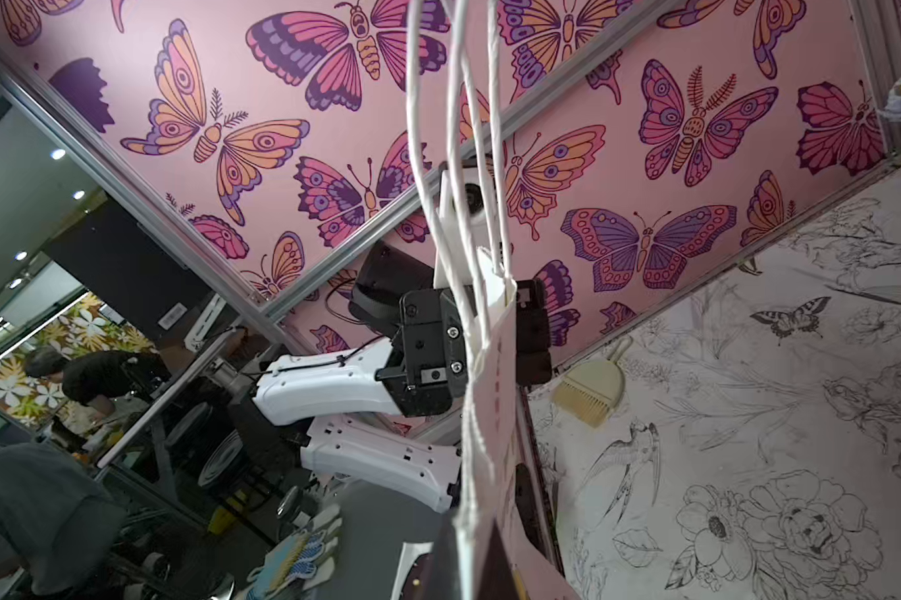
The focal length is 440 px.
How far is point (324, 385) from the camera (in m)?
0.444
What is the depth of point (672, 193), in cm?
73.7
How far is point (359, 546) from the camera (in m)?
0.808
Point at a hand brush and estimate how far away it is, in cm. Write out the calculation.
Pixel: (588, 393)
Edges: (574, 415), (621, 339)
Span in the image = sqrt((621 - 574)^2 + (415 - 339)^2) = 89 px
Real span ≈ 14.8 cm
Distance from the camera = focal length * real span / span in the image = 440 * 14.8 / 89 = 73.2 cm
